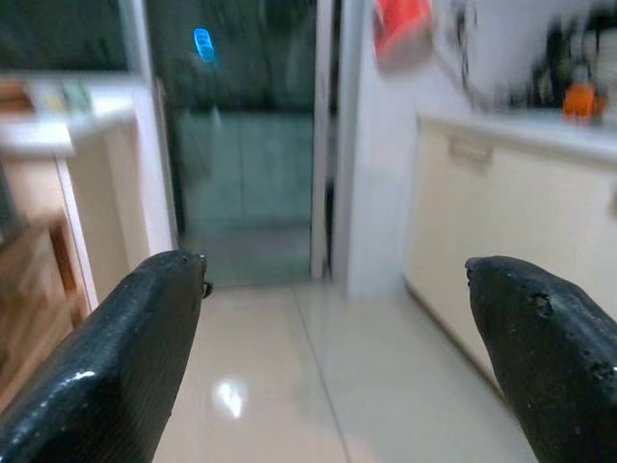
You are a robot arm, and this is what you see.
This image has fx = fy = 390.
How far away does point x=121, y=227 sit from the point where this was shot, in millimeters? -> About 1030 mm.
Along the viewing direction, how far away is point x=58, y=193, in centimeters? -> About 77.3 cm.
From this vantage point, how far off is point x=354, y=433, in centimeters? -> About 96.6 cm.
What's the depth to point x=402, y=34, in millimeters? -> About 1147 mm.
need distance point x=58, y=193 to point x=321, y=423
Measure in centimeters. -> About 80.3 cm.
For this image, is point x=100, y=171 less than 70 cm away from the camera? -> No.
